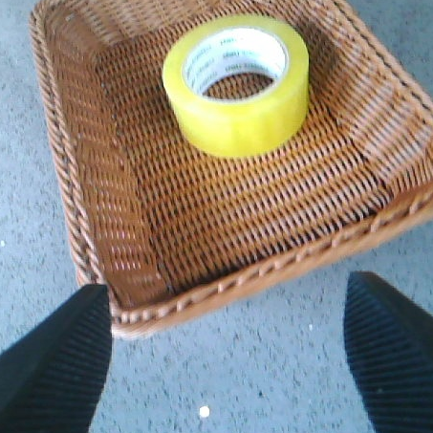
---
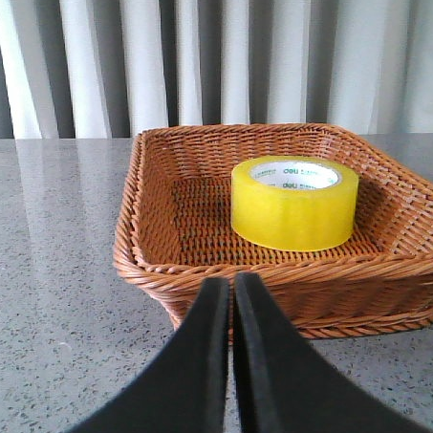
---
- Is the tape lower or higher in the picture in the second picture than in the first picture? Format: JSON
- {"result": "lower"}
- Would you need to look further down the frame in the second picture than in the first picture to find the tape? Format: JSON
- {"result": "yes"}
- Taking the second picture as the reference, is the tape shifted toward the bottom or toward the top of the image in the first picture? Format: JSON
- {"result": "toward the top"}
